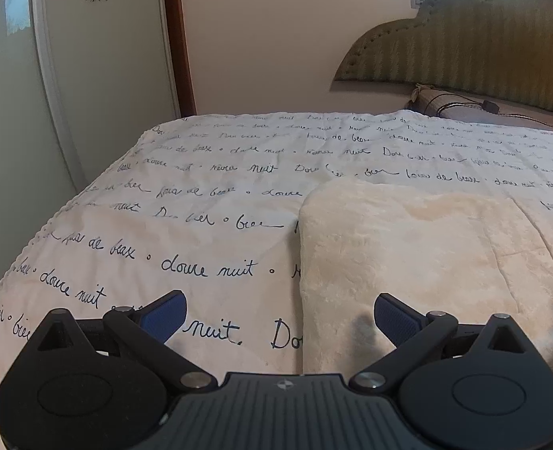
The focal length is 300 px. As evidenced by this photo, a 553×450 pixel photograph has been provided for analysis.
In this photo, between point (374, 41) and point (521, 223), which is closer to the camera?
point (521, 223)

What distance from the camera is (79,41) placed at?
2.066ft

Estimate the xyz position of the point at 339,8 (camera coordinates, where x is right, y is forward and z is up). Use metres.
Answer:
(0.275, 1.049, 0.973)

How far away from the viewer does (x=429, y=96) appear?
3.400 ft

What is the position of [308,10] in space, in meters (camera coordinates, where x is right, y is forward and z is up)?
(0.138, 1.075, 0.967)

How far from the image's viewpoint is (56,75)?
0.58 metres

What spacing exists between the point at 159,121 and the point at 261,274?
3.996ft

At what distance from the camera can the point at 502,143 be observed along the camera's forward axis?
0.48 metres

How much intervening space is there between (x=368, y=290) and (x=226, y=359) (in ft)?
0.35

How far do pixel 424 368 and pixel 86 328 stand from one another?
104 mm

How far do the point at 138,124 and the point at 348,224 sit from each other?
3.635ft

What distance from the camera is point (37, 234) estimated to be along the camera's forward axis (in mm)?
320

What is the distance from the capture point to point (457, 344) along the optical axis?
8.0 centimetres

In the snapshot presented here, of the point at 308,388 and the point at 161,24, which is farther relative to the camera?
the point at 161,24

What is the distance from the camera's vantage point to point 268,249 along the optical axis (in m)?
0.27

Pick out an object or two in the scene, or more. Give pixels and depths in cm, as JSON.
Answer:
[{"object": "door", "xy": [100, 56], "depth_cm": 75.0}, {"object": "bedspread", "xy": [208, 212], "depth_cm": 32.4}, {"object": "folded pants", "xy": [426, 260], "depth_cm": 19.9}]

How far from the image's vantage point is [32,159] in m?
0.53

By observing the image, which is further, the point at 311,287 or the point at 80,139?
the point at 80,139
